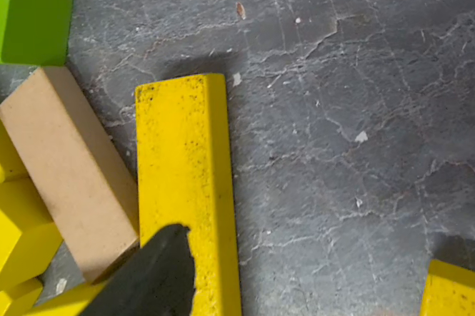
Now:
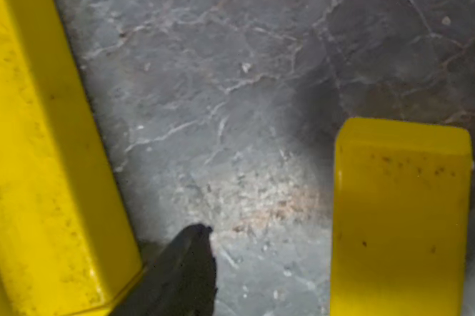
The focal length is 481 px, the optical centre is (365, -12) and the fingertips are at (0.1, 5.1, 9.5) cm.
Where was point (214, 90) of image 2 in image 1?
[331, 216]
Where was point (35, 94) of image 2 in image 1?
[212, 191]
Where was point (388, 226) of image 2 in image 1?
out of view
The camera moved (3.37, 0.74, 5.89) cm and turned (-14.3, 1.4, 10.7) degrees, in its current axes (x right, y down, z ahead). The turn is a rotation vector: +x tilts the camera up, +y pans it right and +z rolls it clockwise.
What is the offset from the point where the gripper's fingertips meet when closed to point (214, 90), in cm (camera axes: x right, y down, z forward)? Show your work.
In image 1: (331, 216)
Lens distortion: small
With the camera's turn undone = (331, 216) rotated by (14.3, -1.4, -10.7) degrees = (351, 86)
Disparity in x = 351 - 214 = 137 px
Pixels from centre = 351 - 365 = -14 px
Depth = (focal length · move right - pixels from centre · move ahead) / disparity = (481 · 3.37 - (-14) · 5.89) / 137 = (1620.97 - (-82.46)) / 137 = 1703.43 / 137 = 12.4 cm
Right of the camera = (x - centre x) · depth / focal length = (214 - 365) · 12.4 / 481 = -3.9 cm
Down from the camera = (y - centre y) · depth / focal length = (90 - (-12)) · 12.4 / 481 = 2.6 cm
From the fingertips = (right, down, depth) - fingertips = (-3.9, 2.6, 12.4) - (0.1, 5.1, 9.5) = (-4.0, -2.5, 2.9) cm
Between the fingers? no
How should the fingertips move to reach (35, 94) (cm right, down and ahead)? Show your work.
In image 1: (212, 191)
Lens distortion: small
With the camera's turn undone = (212, 191) rotated by (14.3, -1.4, -10.7) degrees = (238, 86)
Disparity in x = 238 - 35 = 203 px
Pixels from centre = 238 - 365 = -127 px
Depth = (focal length · move right - pixels from centre · move ahead) / disparity = (481 · 3.37 - (-127) · 5.89) / 203 = (1620.97 - (-748.03)) / 203 = 2369 / 203 = 11.7 cm
Right of the camera ≈ -8.0 cm
Down from the camera ≈ 2.4 cm
From the fingertips = (right, down, depth) - fingertips = (-8.0, 2.4, 11.7) - (0.1, 5.1, 9.5) = (-8.1, -2.7, 2.2) cm
Between the fingers? no
